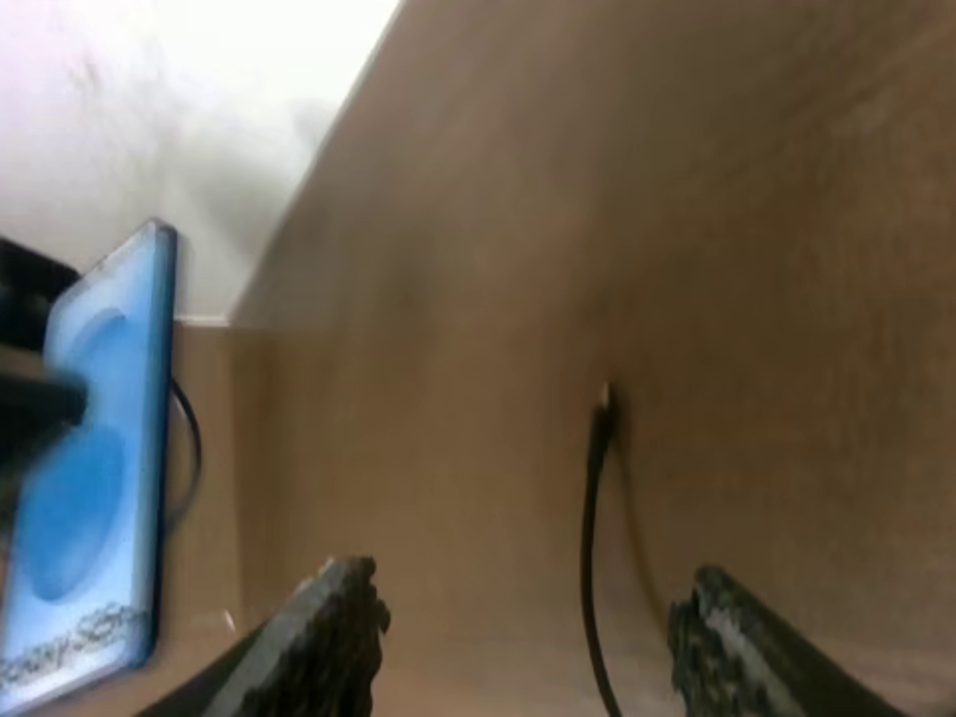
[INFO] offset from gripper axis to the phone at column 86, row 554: 134 millimeters to the left, 62 millimeters down
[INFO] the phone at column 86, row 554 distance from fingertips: 166 millimeters
